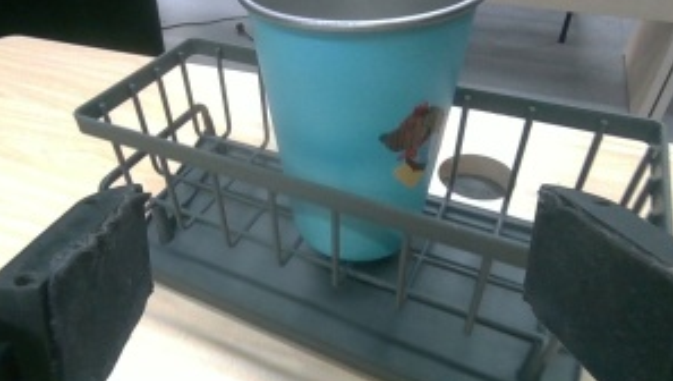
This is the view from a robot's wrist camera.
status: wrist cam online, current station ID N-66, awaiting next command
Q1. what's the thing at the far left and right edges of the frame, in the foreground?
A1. the gripper's dark jaws

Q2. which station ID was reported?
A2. N-66

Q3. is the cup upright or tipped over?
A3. upright

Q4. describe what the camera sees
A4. A turquoise metal cup with a bird picture on it stands in a dark grey wire rack on a light wood table, with the gripper's jaws on either side.

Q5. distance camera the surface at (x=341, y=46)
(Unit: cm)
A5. around 14 cm

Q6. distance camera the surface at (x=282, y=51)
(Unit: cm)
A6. around 15 cm

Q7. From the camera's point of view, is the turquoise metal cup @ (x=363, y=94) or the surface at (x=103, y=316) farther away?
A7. the turquoise metal cup @ (x=363, y=94)

